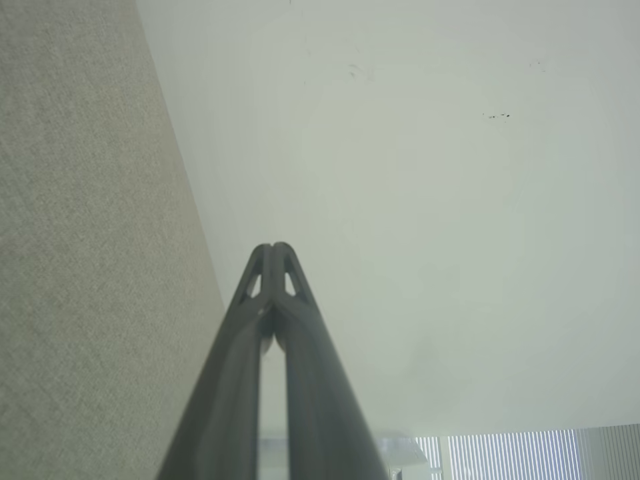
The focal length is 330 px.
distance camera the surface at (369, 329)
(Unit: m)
0.864 meters.
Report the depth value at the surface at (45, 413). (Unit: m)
0.158 meters.
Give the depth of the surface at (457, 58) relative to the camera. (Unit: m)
0.513 meters.
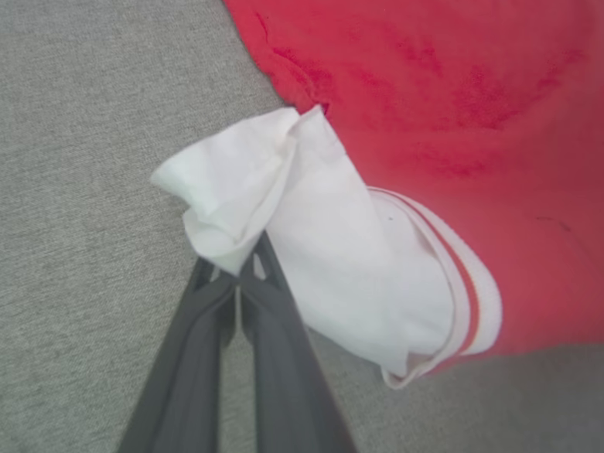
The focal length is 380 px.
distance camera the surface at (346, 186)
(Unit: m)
0.113 meters.
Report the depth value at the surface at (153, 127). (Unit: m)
0.175 meters.
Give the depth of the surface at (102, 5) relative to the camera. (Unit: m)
0.193 meters.
